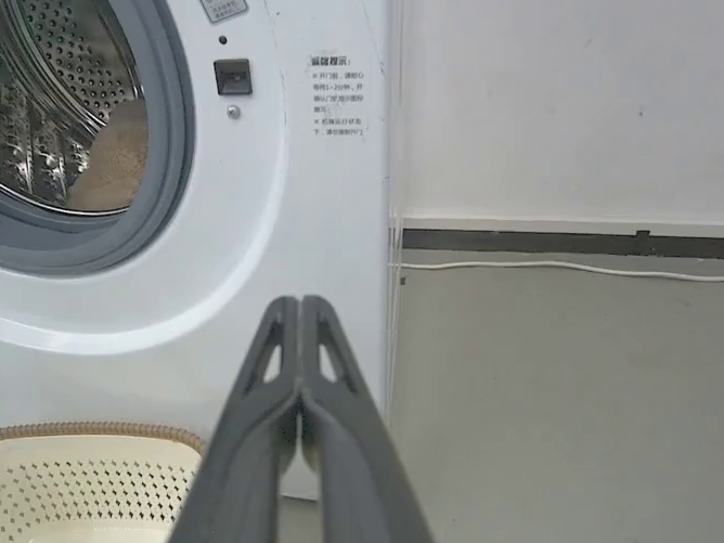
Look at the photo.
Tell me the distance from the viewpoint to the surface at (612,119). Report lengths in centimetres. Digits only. 83.7
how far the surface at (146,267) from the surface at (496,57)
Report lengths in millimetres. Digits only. 610
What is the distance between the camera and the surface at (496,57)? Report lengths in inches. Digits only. 31.6
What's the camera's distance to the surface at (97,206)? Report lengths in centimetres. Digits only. 56.5
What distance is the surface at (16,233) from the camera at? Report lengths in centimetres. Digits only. 45.7
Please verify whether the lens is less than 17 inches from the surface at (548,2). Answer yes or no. No.
